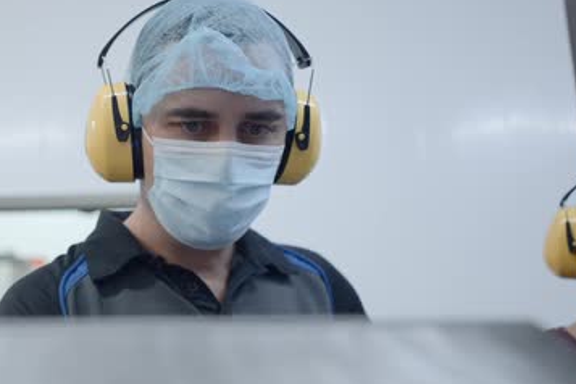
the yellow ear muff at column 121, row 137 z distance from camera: 109.7cm
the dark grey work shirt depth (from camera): 102.8cm
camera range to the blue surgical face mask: 110.4cm
